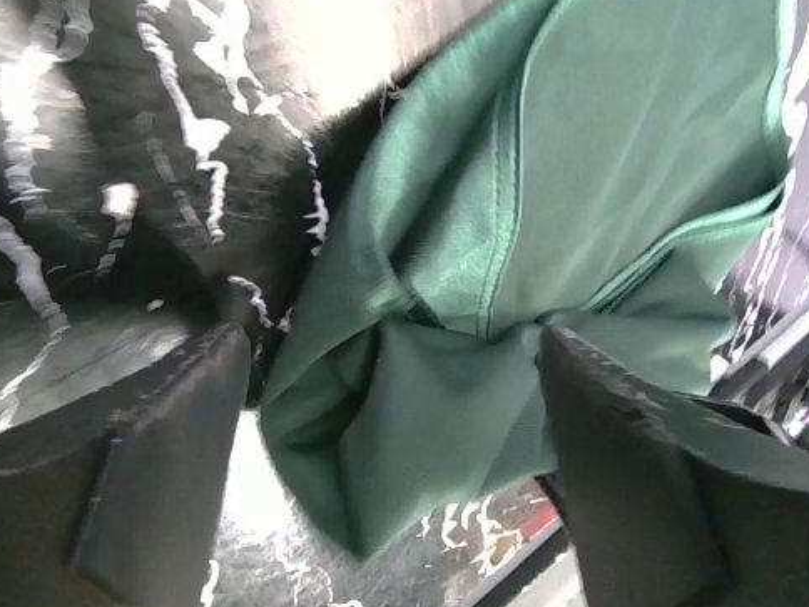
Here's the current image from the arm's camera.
The gap from the gripper tips to the cloth @ (579, 168) is around one hundred millimetres.
